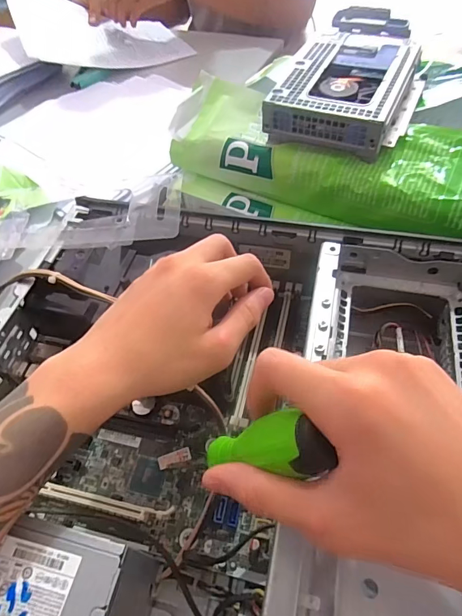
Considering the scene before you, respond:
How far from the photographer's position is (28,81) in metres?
0.734

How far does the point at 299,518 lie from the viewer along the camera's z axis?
0.529 ft

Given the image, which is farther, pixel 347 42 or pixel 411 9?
pixel 411 9

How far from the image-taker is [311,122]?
373mm

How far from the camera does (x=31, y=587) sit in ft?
0.642

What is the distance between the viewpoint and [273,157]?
0.401 metres

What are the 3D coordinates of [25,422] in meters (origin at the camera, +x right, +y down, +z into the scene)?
(-0.099, 0.055, 0.195)

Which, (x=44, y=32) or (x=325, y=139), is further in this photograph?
(x=44, y=32)

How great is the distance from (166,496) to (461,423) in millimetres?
219

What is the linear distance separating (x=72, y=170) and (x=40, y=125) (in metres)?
0.175

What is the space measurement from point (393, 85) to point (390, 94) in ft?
0.055

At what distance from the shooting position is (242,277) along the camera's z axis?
0.256 metres

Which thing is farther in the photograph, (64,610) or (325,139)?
(325,139)

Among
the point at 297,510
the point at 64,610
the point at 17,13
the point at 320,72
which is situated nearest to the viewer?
the point at 297,510

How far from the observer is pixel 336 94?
389 mm

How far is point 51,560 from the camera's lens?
0.662 feet

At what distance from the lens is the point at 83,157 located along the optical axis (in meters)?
0.598

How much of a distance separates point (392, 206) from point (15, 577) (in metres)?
0.376

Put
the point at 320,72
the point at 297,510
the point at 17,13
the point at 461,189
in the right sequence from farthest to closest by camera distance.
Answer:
1. the point at 17,13
2. the point at 320,72
3. the point at 461,189
4. the point at 297,510

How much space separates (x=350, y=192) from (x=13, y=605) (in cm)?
37.8

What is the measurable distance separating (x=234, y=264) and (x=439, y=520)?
0.167 m

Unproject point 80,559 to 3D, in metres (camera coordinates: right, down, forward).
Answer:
(-0.075, 0.126, 0.202)

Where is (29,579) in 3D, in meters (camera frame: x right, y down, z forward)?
(-0.099, 0.133, 0.198)
